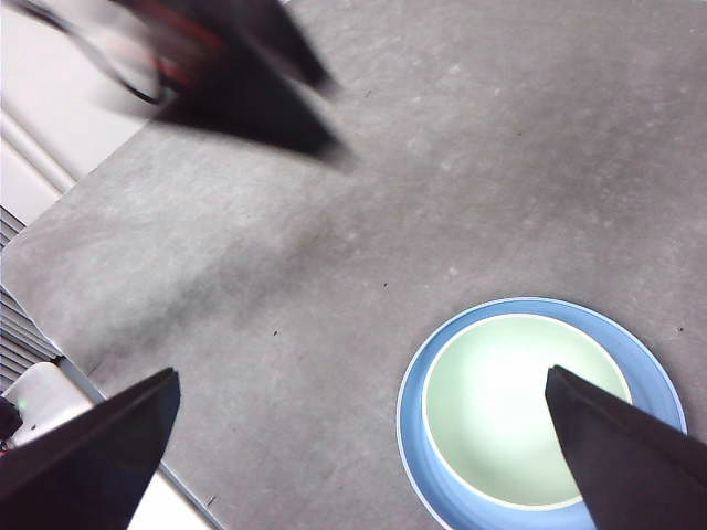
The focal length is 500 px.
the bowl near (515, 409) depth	39.6 cm
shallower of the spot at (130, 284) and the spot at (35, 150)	the spot at (130, 284)
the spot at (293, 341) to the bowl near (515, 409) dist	21.6 cm
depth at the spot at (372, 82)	70.8 cm
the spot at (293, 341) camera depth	49.2 cm
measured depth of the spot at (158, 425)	11.2 cm
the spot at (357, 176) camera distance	60.6 cm
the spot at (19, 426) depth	52.1 cm
